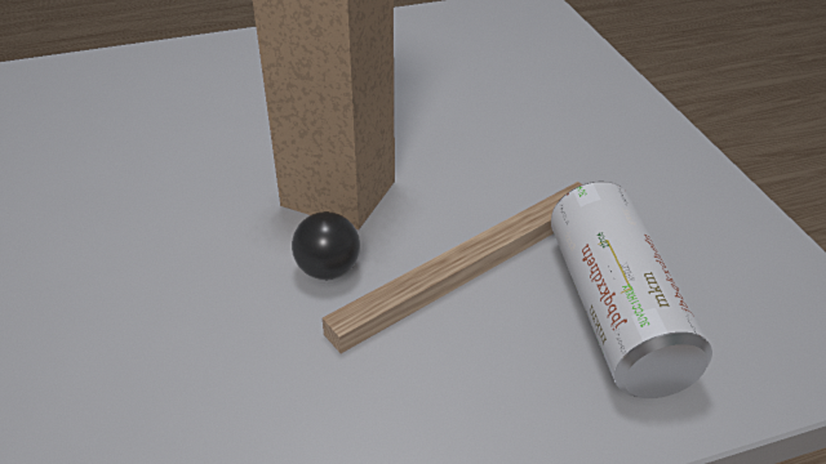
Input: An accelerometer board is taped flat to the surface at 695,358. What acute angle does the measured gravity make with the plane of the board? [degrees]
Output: 0 degrees
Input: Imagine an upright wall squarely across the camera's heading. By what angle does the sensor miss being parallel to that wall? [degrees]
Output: 42 degrees
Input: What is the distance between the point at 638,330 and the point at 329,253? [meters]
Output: 0.18 metres
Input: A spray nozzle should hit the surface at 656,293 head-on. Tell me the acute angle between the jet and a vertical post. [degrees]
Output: 3 degrees
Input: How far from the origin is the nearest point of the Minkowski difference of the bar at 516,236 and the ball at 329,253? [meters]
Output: 0.02 metres
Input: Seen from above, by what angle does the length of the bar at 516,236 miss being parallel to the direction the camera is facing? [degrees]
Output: 52 degrees
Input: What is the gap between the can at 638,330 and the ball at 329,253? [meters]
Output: 0.12 metres
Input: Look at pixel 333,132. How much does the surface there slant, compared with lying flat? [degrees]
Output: 90 degrees
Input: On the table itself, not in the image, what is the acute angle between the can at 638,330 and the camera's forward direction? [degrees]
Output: 9 degrees
